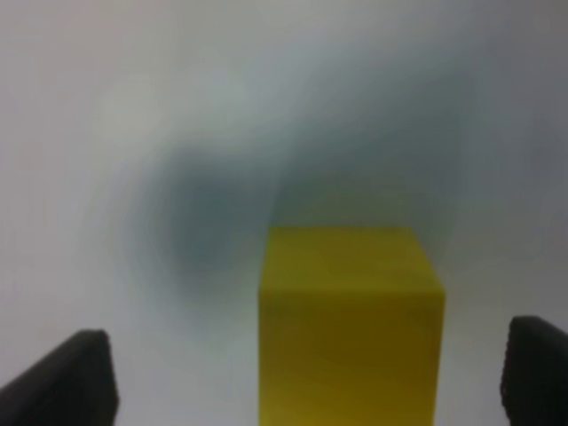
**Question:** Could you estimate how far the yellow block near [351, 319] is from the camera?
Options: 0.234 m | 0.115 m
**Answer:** 0.115 m

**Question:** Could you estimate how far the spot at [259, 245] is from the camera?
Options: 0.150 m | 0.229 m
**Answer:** 0.150 m

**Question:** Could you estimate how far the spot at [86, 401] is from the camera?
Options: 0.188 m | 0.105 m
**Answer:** 0.105 m

